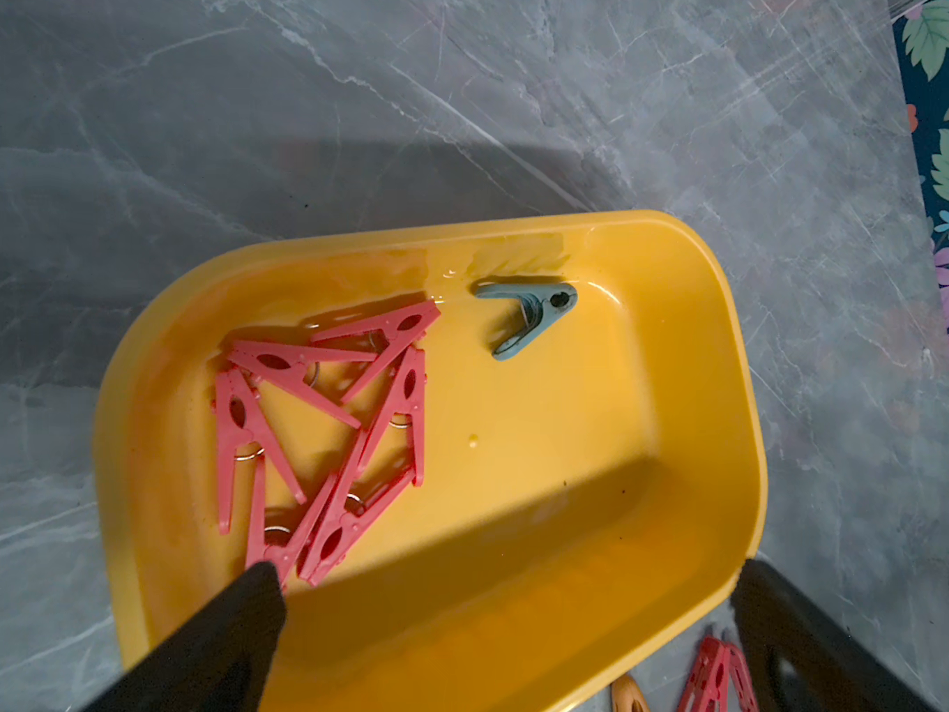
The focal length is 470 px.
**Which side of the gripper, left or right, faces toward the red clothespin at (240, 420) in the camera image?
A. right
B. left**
B

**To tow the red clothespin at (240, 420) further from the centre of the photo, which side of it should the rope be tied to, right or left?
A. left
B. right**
A

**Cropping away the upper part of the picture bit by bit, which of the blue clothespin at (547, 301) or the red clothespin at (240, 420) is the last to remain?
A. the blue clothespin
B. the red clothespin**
B

